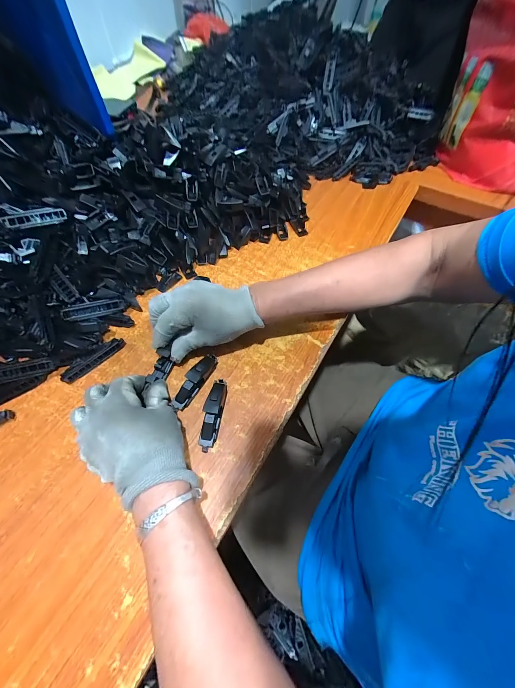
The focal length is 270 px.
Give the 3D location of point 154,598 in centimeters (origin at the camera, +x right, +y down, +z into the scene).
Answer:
(-7.7, 19.0, 20.3)

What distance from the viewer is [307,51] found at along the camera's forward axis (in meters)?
0.608

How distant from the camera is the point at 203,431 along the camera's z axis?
11.80 inches

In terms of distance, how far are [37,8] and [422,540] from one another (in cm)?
71.2

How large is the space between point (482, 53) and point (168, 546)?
87.1 cm

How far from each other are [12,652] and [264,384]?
31.4 cm

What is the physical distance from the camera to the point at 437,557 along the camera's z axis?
0.178m

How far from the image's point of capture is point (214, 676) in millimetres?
172

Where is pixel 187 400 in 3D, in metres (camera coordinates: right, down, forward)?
(-0.083, 0.067, 0.321)

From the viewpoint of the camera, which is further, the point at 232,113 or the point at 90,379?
the point at 232,113

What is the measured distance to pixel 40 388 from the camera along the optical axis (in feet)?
1.114

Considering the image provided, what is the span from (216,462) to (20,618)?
0.202 m

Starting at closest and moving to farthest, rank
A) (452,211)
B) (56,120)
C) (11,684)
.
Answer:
(11,684)
(56,120)
(452,211)

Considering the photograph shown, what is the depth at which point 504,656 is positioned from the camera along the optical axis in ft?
0.421

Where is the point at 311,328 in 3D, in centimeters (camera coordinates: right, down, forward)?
(7.6, -2.2, 38.4)

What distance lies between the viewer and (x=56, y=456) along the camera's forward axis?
30.0 cm

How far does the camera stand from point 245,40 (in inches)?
24.69

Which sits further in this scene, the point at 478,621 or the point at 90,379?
the point at 90,379

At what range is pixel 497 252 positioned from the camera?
239 millimetres

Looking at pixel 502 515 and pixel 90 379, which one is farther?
pixel 90 379

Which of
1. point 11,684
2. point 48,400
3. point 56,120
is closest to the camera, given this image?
point 11,684

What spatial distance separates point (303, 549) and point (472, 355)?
0.387 m

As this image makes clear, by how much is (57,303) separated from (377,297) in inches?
16.22
